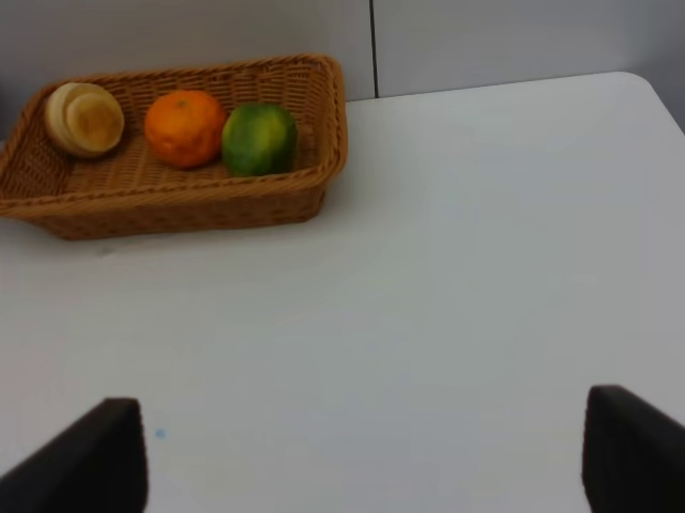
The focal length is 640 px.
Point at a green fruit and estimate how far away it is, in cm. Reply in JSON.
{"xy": [260, 130], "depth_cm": 53.9}
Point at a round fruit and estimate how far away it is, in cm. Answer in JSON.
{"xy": [184, 122], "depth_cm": 56.9}
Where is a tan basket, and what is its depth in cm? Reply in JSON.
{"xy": [124, 192], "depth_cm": 50.3}
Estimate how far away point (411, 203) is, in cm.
56.6
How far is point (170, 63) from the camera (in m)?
0.635
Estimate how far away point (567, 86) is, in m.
0.672
